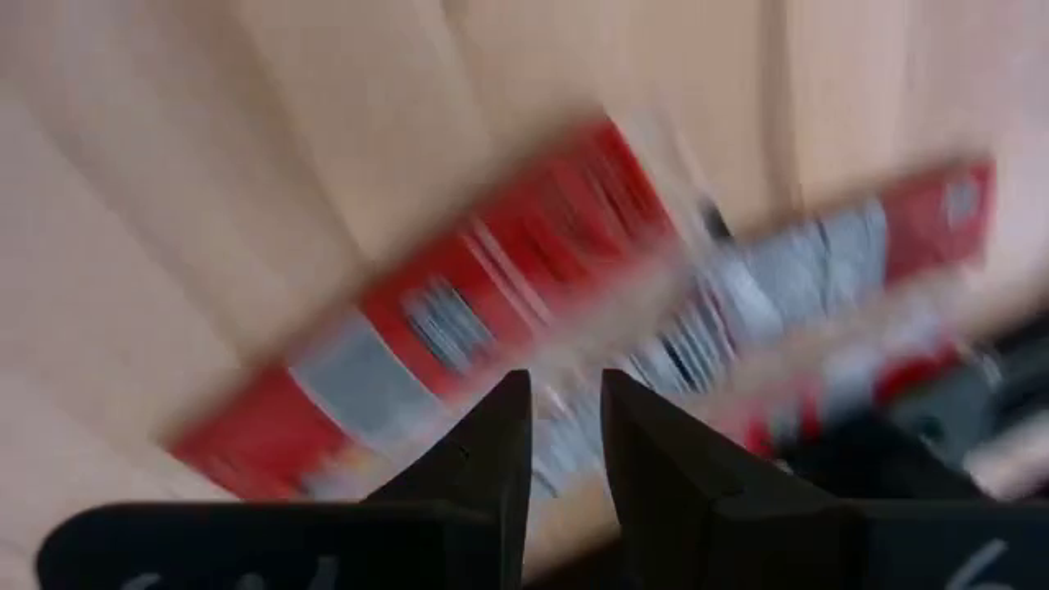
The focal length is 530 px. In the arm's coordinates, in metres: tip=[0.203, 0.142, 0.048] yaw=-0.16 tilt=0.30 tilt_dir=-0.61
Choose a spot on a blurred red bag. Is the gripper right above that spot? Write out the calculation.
Blurred red bag: at (492, 287)
Going straight down, the gripper lands at: (517, 289)
Offset right in the image ≈ -0.006 m
Offset up in the image ≈ 0.000 m
Image right, in the arm's axes = (cos(yaw), sin(yaw)) = (cos(-0.16), sin(-0.16)) = (0.987, -0.159)
Image up, in the arm's axes = (-sin(yaw), cos(yaw)) = (0.159, 0.987)
Move = offset right × image right + offset up × image up = -0.006 × (0.987, -0.159) + 0.000 × (0.159, 0.987) = (-0.006, 0.001) m
Target = tip + move = (0.203, 0.142) + (-0.006, 0.001) = (0.197, 0.143) m
Distance to move = √((-0.006)² + 0.001²) = 0.006 m
Lined up (within 0.02 m)? 0.006 < 0.02, so yes
